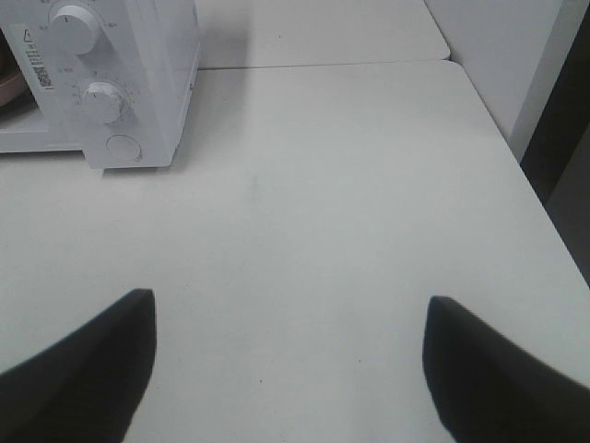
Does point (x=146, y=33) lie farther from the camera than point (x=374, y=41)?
No.
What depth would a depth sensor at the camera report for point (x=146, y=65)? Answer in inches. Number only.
17.5
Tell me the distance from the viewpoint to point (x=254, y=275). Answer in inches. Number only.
16.9
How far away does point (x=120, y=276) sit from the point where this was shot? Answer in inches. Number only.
17.2
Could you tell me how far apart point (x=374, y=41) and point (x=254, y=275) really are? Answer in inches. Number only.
18.8
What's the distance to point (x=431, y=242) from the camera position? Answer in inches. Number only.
17.8
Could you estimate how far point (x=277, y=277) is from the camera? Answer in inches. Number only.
16.8
